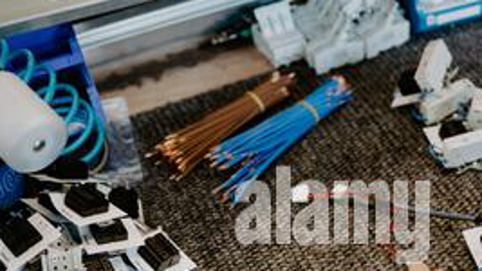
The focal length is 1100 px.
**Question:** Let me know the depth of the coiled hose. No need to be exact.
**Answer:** approx. 4 ft

